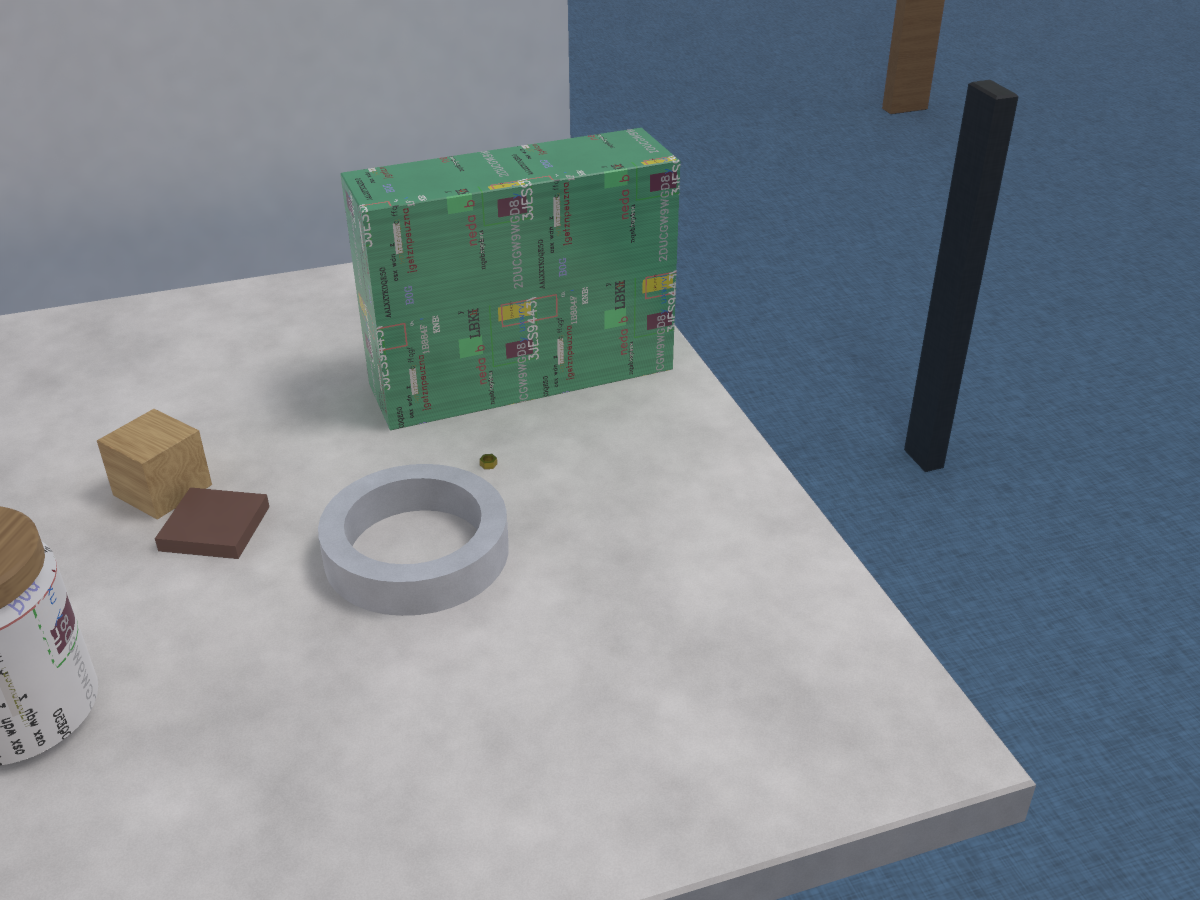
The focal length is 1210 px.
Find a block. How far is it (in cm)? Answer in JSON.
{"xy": [154, 462], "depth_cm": 69.3}
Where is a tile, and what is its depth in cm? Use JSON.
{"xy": [212, 523], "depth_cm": 69.2}
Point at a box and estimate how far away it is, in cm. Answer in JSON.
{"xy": [514, 272], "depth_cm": 75.3}
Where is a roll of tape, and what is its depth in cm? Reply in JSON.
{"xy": [419, 579], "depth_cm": 63.0}
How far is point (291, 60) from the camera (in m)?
0.982
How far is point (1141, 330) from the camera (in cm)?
271.5
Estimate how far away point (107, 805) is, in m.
0.543
